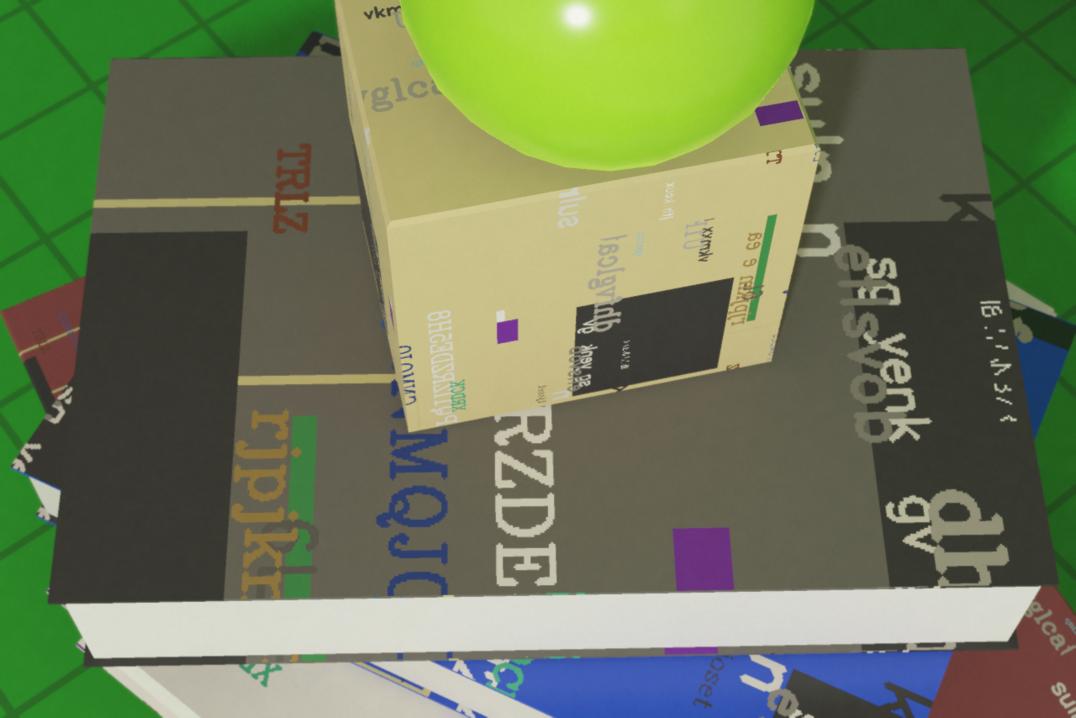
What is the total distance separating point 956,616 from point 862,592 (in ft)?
0.08

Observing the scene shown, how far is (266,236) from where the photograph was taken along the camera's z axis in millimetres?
370

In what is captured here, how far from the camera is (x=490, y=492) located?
0.34 m

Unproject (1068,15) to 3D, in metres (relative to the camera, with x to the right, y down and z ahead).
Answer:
(0.174, -0.113, 0.612)

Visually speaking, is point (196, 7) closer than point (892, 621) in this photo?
No

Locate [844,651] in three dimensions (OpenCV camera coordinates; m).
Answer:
(0.059, 0.056, 0.360)

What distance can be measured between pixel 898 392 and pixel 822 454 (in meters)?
0.02

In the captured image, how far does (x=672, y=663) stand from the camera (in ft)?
1.18

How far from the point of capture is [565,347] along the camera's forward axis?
33.3 centimetres

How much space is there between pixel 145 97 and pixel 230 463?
8.8cm

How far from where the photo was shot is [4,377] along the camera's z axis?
1.771ft

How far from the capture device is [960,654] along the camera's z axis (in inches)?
16.53

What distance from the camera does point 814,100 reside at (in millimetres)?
388

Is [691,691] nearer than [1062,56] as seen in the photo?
Yes

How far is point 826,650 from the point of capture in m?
0.36

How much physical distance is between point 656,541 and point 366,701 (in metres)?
0.08

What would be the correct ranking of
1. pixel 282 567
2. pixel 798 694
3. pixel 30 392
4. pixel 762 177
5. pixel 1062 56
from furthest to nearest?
pixel 1062 56 > pixel 30 392 > pixel 798 694 > pixel 282 567 > pixel 762 177
